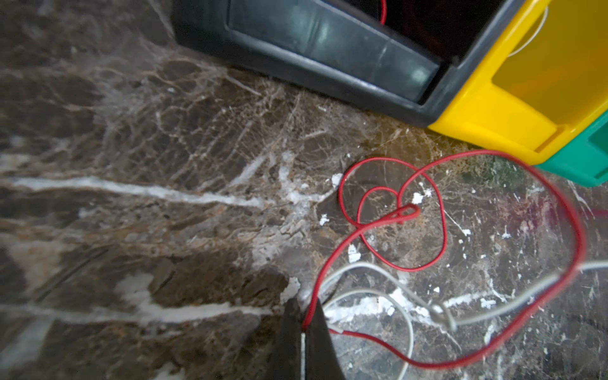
**Ignoring the half of the frame that the part of the yellow bin at <533, 97> is missing from, which half remains to look at, right or left?**
right

**Sliding the yellow bin at <533, 97> straight sideways out of the frame, which way is the shorter trip, right or left?**
right

